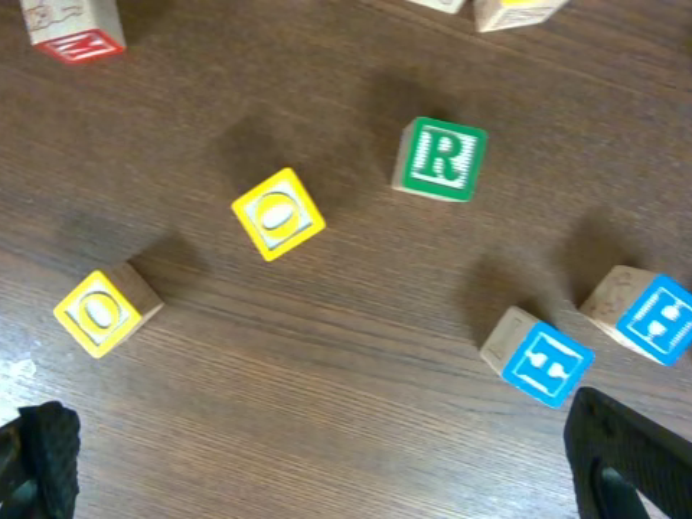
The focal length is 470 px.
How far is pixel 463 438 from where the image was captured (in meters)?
0.25

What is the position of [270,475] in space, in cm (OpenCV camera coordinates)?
(-4.1, 11.5, 24.5)

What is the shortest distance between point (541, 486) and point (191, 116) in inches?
10.21

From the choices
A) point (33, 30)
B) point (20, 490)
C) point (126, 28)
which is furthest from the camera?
point (126, 28)

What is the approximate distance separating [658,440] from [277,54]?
0.686 feet

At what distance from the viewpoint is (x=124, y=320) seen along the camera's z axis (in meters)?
0.20

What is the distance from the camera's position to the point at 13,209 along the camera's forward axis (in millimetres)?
226

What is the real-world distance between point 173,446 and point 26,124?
7.18 inches

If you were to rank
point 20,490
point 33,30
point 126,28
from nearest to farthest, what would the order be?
point 20,490 < point 33,30 < point 126,28

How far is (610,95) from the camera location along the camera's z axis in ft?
0.75

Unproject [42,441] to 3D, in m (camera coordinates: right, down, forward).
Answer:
(-0.054, 0.032, 0.078)

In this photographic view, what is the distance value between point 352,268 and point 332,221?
2.6 cm

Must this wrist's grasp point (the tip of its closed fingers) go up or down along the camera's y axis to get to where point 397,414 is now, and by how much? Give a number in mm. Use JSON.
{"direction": "down", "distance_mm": 46}

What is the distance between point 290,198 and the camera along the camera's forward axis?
0.20 metres

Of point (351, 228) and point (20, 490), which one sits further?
point (351, 228)

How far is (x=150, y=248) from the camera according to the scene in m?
0.23

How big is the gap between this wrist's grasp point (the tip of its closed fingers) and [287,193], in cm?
12.2

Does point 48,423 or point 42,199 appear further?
point 42,199

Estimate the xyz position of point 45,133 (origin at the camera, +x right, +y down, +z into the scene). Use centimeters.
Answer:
(-15.1, -6.3, 22.2)

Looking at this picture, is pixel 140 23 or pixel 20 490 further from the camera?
pixel 140 23

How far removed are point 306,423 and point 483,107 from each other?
0.589ft

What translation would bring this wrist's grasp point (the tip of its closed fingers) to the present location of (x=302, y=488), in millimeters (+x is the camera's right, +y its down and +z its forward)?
(-15, 88, 152)

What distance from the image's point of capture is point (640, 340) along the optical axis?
0.689 feet

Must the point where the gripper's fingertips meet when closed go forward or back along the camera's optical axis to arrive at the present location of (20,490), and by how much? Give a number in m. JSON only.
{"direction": "back", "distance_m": 0.021}

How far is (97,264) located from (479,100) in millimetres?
205

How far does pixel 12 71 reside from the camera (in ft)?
0.72

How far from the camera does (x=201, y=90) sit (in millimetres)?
222
